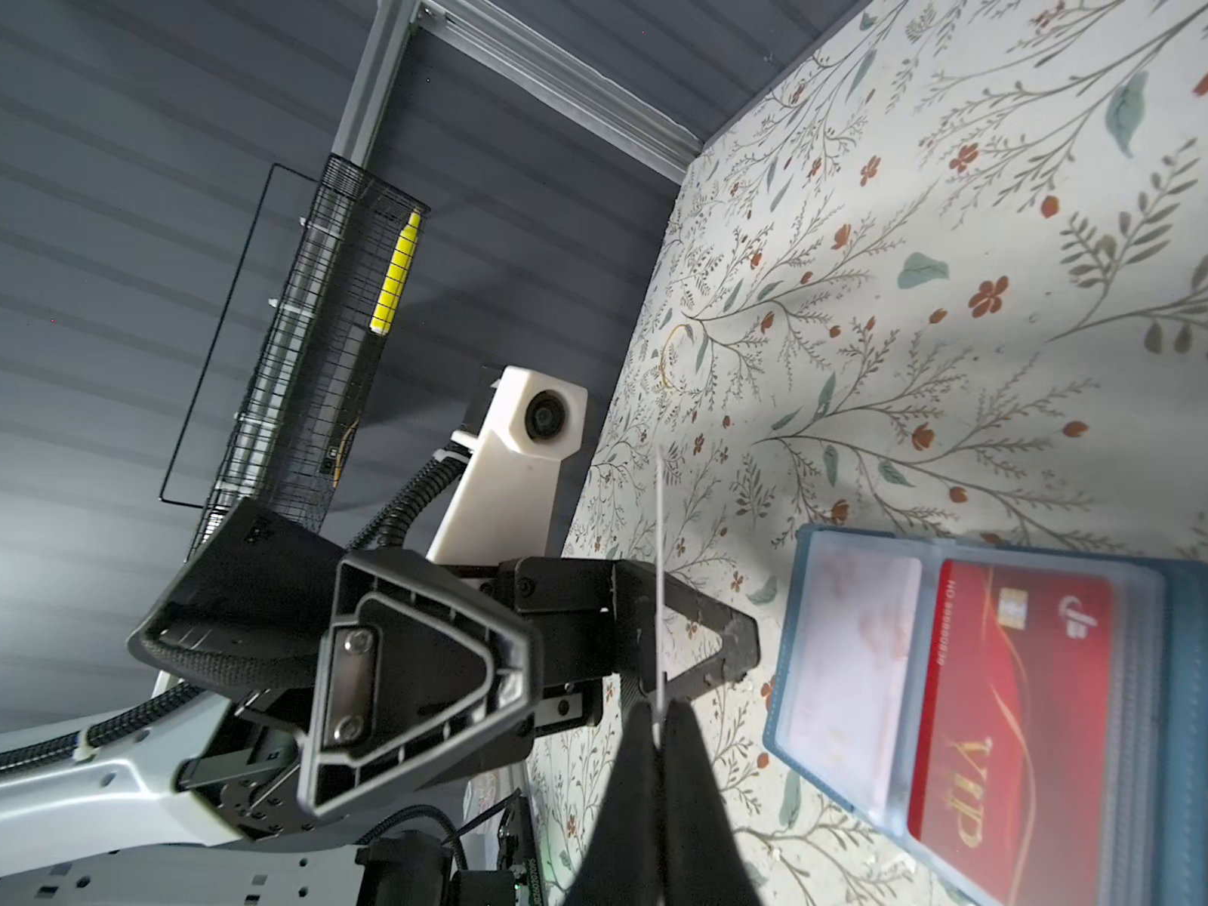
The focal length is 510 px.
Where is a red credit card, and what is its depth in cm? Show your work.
Location: (1005, 813)
Endpoints: (920, 730), (1105, 740)
Apparent size = √((1105 - 920)² + (740 - 730)²) = 185 px
Real size ≈ 5.3 cm
Distance from the camera = focal length × real size / apparent size = 510 × 5.3 / 185 = 14.6 cm
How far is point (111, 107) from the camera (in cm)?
51.0
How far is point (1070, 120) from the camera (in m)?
0.20
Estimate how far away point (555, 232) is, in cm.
68.3
